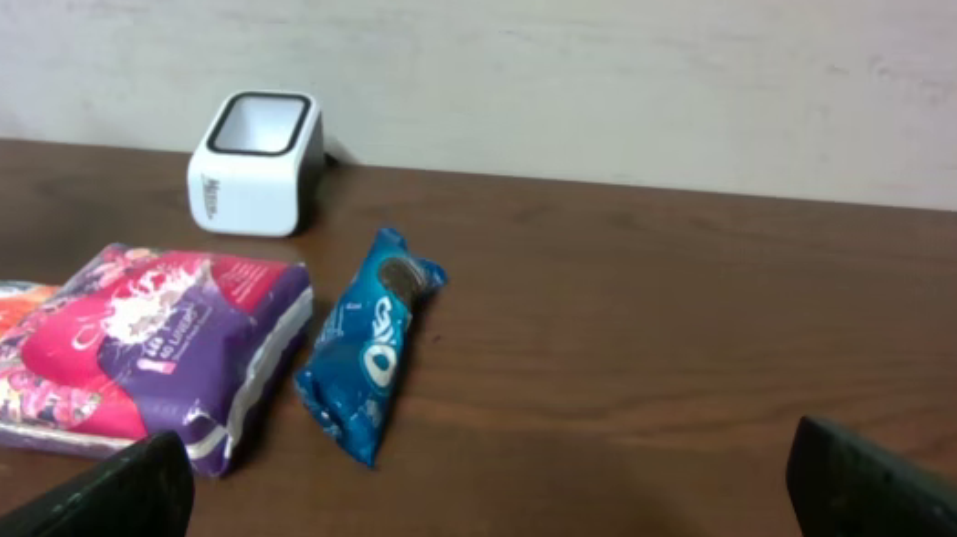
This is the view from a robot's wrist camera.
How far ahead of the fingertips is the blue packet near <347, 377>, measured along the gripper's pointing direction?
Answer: 17.7cm
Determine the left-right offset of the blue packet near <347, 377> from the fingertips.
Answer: 6.7cm left
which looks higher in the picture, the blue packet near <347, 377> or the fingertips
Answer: the blue packet near <347, 377>
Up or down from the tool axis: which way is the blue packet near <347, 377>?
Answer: down
